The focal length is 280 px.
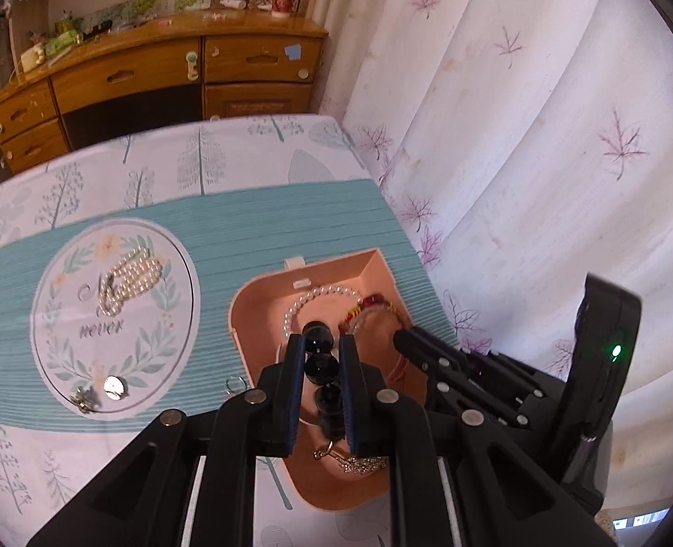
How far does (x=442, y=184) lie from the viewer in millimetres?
442

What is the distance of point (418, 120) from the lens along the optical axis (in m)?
0.398

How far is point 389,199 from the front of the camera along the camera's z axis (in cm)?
52.0

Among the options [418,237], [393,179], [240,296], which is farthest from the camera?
[418,237]

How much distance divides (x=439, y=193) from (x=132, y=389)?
1.702 ft

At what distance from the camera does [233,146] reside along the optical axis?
326 millimetres

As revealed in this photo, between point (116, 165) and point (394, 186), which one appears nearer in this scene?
point (116, 165)

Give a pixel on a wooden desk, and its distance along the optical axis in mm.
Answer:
[171, 71], 514 mm

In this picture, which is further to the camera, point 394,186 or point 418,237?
point 418,237

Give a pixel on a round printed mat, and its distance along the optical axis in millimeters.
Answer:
(112, 317), 187 millimeters

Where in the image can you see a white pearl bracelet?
[321, 291]

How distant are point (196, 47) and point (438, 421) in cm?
85.7

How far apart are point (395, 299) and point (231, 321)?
12.7cm

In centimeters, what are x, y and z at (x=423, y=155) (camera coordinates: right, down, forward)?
(14.7, -19.5, 42.1)

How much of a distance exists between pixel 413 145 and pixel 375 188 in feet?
0.500

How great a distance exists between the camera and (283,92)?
0.716 meters

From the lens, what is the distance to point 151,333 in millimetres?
194

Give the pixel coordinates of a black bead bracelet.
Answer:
(318, 336)

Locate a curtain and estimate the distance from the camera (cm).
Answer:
(536, 162), 23.0 cm

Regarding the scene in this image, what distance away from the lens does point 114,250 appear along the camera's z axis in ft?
0.708

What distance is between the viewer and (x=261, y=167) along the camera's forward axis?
1.044ft

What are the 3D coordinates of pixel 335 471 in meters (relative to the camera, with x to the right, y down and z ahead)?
(0.001, 0.153, 0.178)

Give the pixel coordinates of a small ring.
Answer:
[235, 383]
